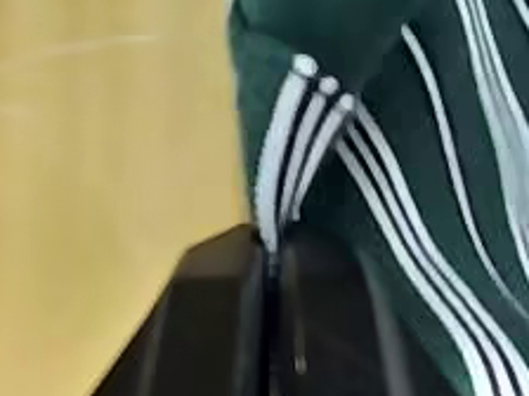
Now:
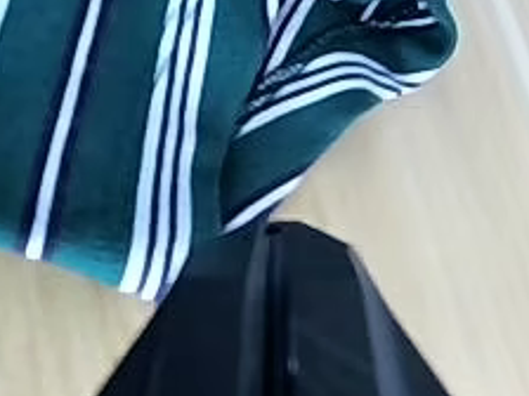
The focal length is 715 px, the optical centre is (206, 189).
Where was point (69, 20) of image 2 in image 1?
moved
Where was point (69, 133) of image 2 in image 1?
moved
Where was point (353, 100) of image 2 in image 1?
moved
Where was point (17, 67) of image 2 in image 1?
moved
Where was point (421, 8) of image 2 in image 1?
moved
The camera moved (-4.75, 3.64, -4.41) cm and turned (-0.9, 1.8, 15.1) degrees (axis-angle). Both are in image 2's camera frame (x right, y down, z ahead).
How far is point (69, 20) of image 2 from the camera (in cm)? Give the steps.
Match in image 1: it moved, so can't triangulate
Estimated depth: about 13.5 cm
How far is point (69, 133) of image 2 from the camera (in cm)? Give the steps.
Match in image 1: it moved, so can't triangulate
Estimated depth: about 13.0 cm
